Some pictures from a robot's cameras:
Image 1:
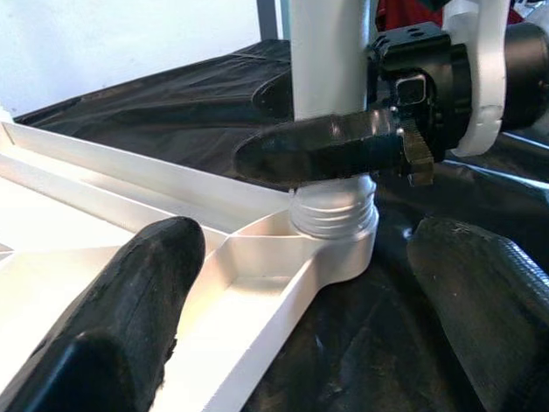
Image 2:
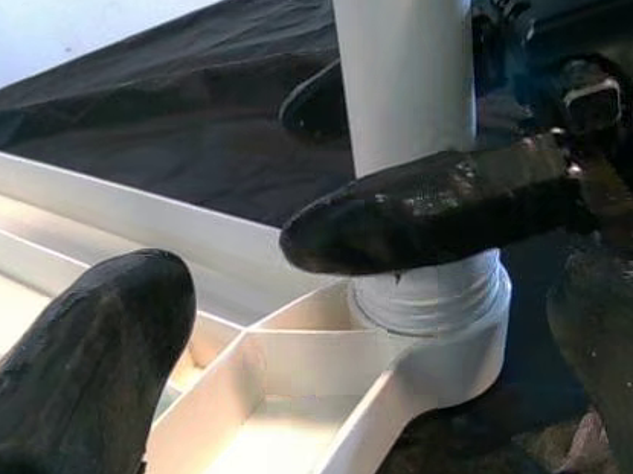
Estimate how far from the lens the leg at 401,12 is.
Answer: around 146mm
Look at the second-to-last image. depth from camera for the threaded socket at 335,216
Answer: around 191mm
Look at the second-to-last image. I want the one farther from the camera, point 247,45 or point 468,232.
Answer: point 247,45
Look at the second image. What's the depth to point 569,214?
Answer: around 141mm
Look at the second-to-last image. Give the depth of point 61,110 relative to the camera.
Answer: around 549mm
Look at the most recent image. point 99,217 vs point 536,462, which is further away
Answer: point 99,217
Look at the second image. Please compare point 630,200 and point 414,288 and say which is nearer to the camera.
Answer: point 630,200
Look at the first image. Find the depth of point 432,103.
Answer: around 144mm
